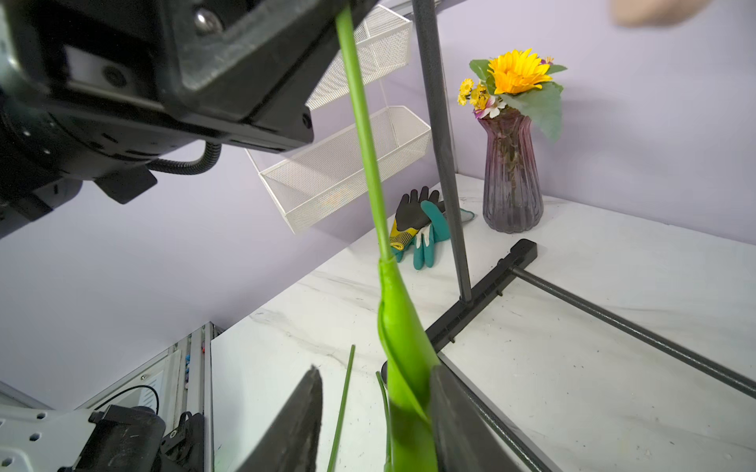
**Question:** What forward advance puts the fingertips level with the sunflower bouquet, in centimeters?
**Answer:** 31.4 centimeters

**Question:** where's the green stem located at (345, 28) from the tool tip, lateral vertical and depth
I need it in centimeters.
**Answer:** left: 1.0 centimeters / up: 10.4 centimeters / forward: 3.8 centimeters

**Question:** need to line the fingers up with the sunflower bouquet, which way, left or right?
**Answer:** right

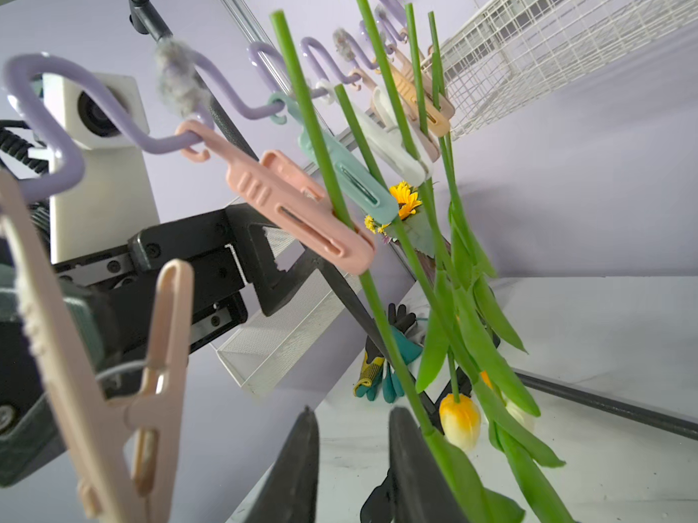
**Question:** need to line the fingers up with the pink clothespin located at (130, 500), which way, left or right?
**Answer:** left

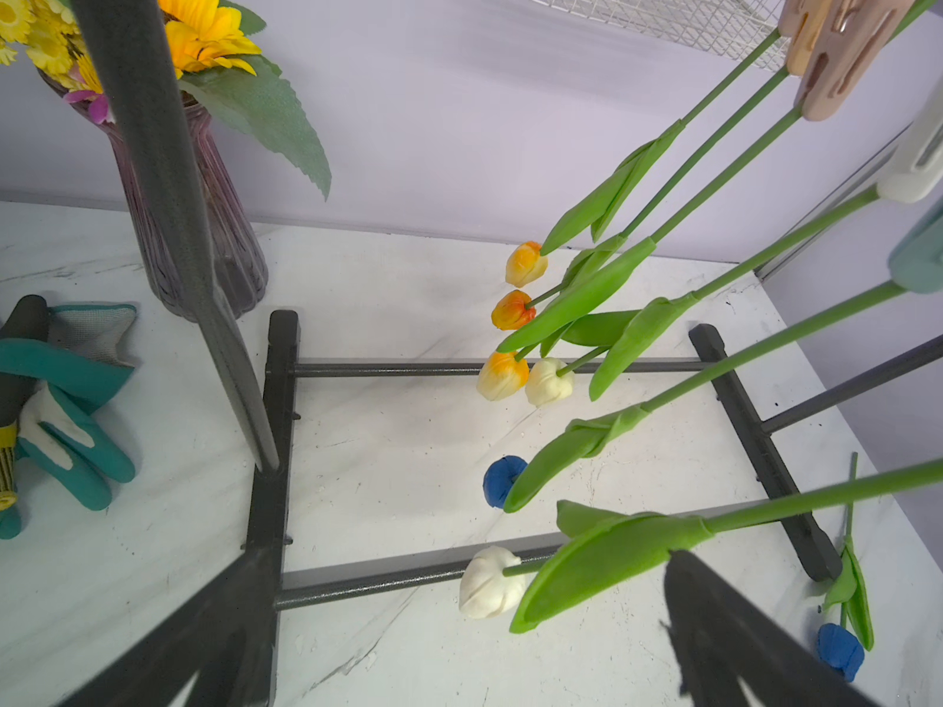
**Question:** need to line the fingers up with the vase, which way, left or right?
**Answer:** left

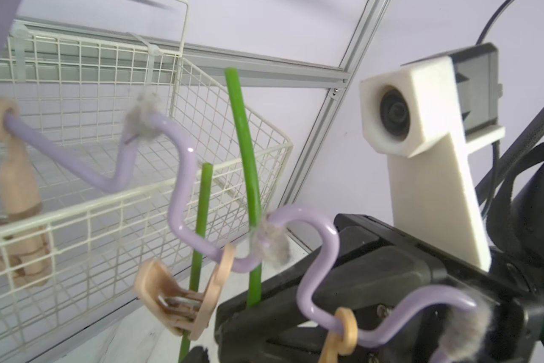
**Question:** need to line the fingers up with the green stem located at (245, 152), which way, left or right?
**Answer:** left

